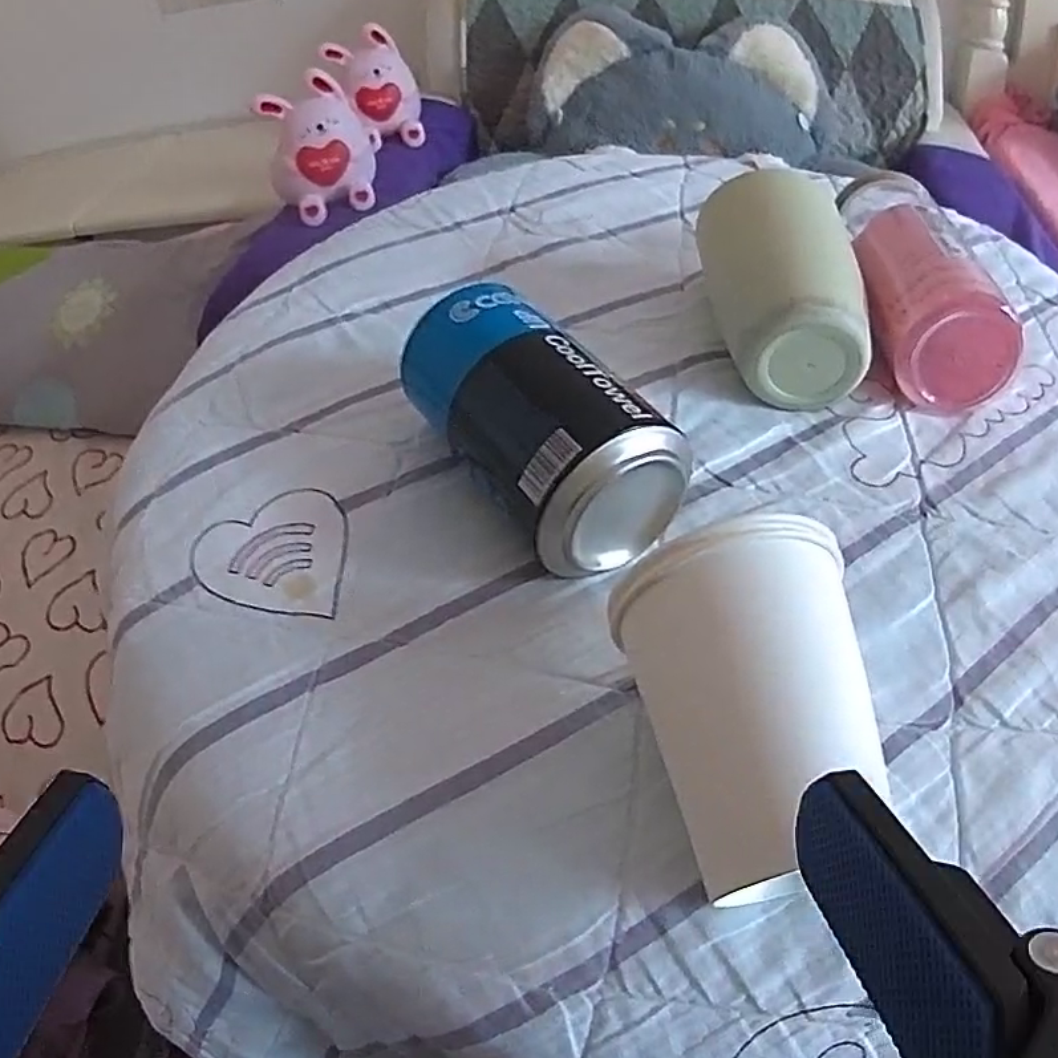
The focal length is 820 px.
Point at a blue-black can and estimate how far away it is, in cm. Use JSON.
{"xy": [539, 418], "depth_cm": 26.6}
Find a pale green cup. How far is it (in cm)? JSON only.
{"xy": [783, 292], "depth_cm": 30.8}
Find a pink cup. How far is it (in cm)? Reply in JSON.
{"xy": [935, 307], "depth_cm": 29.7}
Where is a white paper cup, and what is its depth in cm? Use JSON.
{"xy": [752, 692], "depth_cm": 19.8}
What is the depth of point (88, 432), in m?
1.09
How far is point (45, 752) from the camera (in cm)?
75.7
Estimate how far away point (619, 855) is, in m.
0.22
